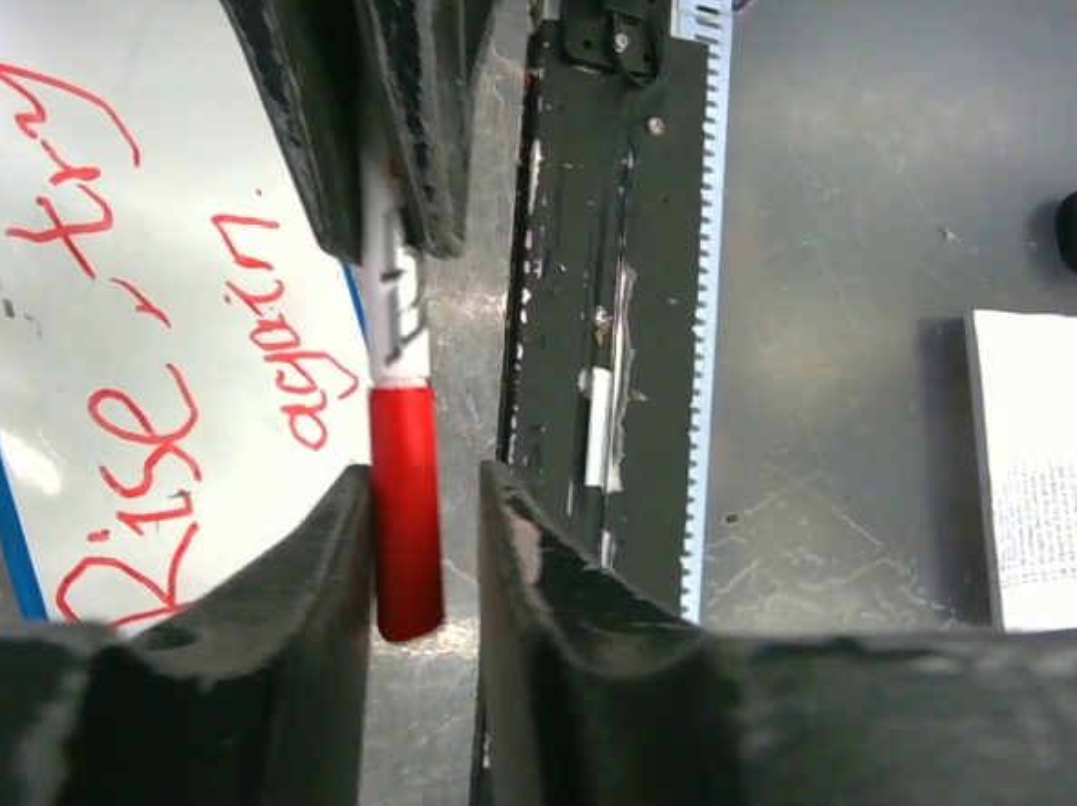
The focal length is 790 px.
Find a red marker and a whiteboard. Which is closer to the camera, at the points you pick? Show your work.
Red marker: pixel (408, 562), depth ≈ 12.6 cm
Whiteboard: pixel (150, 328), depth ≈ 30.5 cm
Depths: 12.6 < 30.5
Answer: red marker
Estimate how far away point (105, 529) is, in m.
0.269
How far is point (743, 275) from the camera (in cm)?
49.8
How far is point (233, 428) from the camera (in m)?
0.327
